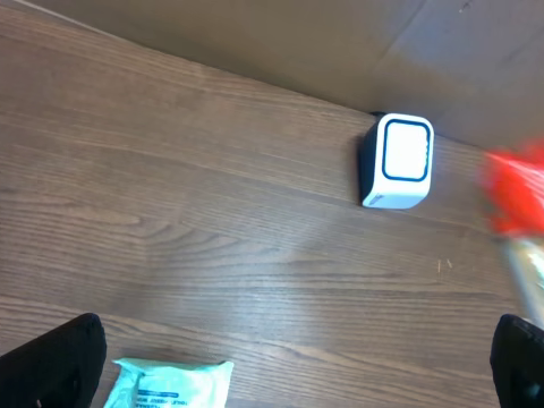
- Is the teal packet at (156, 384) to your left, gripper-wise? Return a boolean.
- true
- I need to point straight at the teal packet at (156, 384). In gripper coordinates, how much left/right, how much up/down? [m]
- 0.15 m left / 0.28 m down
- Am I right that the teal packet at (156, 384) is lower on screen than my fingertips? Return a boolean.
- true
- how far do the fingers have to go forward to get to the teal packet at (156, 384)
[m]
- 0.20 m
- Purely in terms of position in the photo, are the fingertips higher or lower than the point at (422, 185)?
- lower
